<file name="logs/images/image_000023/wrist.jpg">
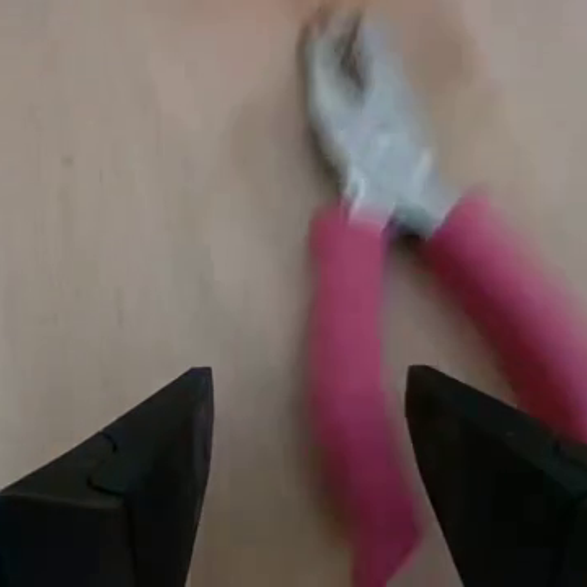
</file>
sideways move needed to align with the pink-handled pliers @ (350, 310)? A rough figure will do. right 9 millimeters
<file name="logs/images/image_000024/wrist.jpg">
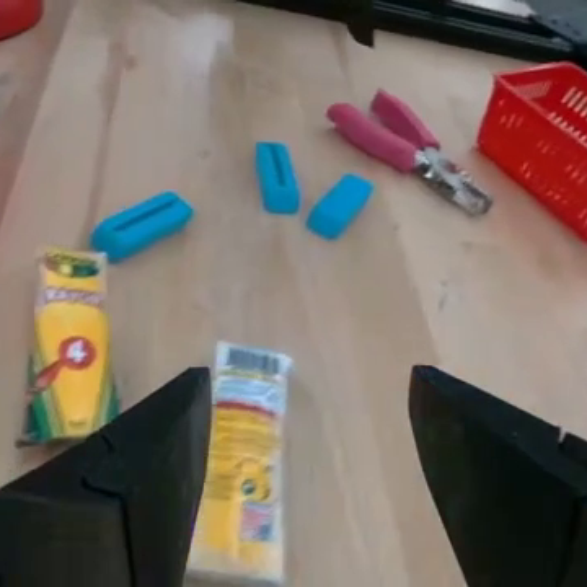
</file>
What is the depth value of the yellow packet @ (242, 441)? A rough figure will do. 211 millimeters
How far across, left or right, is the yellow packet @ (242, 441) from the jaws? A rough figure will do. left 18 millimeters
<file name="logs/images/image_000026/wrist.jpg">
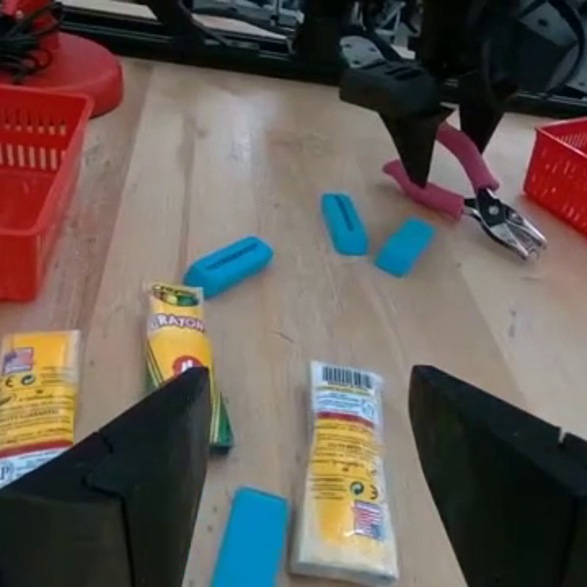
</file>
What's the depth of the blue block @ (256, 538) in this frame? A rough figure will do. 198 millimeters
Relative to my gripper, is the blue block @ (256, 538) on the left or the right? left
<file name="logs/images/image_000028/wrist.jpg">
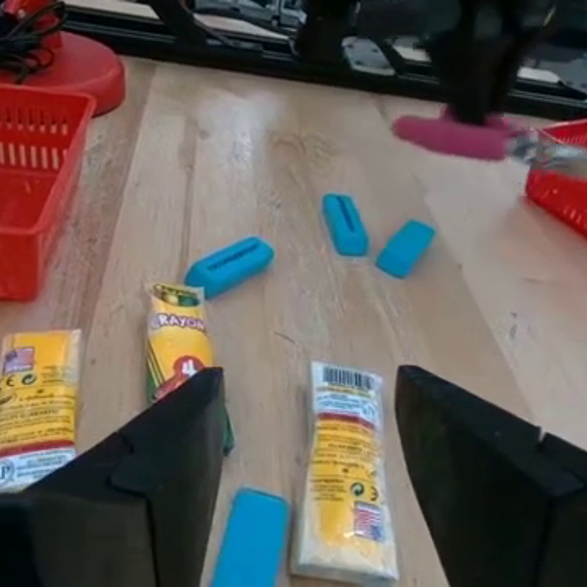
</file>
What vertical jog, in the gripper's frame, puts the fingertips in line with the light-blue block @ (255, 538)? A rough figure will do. down 99 millimeters
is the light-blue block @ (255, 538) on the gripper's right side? no
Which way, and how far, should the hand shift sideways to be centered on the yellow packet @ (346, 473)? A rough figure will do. right 25 millimeters
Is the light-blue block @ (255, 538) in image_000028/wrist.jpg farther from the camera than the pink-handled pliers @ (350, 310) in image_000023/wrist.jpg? yes
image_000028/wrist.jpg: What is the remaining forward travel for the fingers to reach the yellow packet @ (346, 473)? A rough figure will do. 81 millimeters
